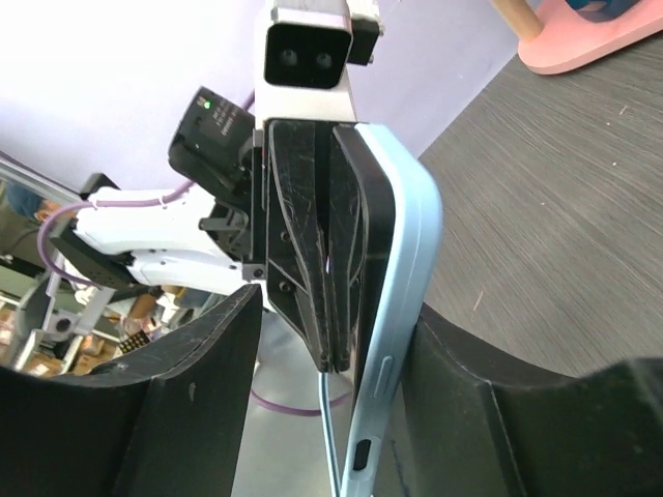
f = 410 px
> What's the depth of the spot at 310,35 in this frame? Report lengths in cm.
Looks like 19.4 cm.
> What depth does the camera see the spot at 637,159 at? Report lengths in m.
About 0.371 m.
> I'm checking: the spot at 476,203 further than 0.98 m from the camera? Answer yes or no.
No
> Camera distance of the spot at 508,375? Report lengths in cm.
It's 7.1 cm away.
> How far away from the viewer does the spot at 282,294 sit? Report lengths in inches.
Roughly 8.9 in.
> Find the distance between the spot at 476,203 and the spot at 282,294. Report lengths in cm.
~36.8 cm
